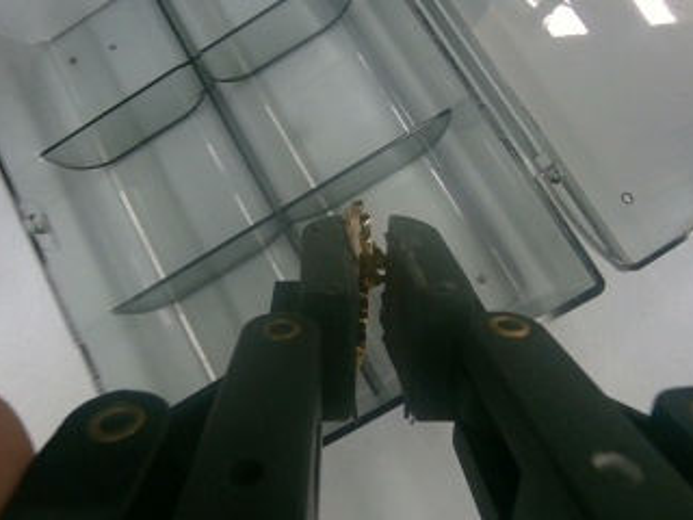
(1) how far away is pixel [406, 482] from the camera in this shot
I need it in centimetres.
Solution: 15.3
(2) Estimate the camera's range to pixel [648, 399]. I need it in centimetres.
Solution: 14.7
(3) How far away from the viewer does pixel [542, 63] sit? I need it in centimetres.
Solution: 16.2
